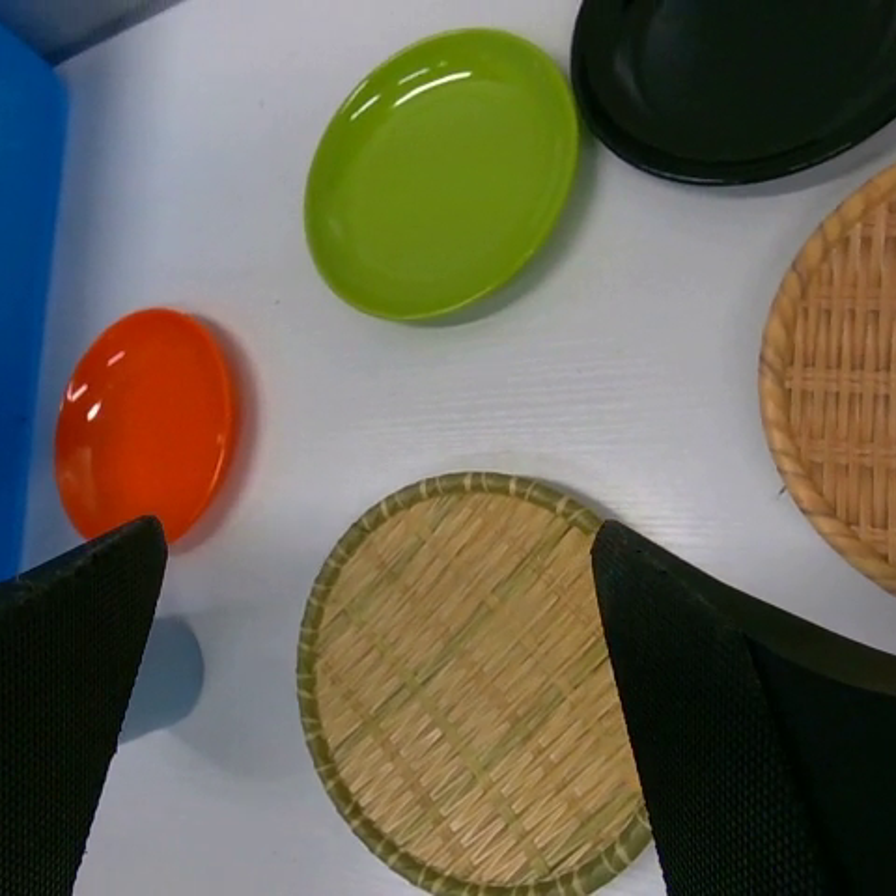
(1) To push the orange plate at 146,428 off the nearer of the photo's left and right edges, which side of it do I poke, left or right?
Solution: right
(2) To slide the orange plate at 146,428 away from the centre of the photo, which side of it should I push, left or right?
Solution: right
